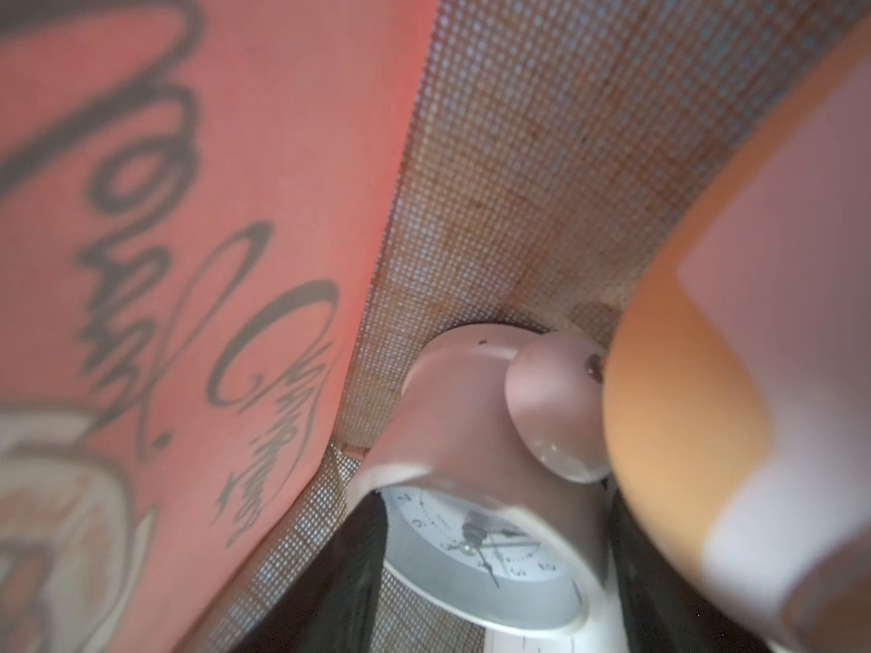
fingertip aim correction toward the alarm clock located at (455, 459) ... 1 cm left; 2 cm up
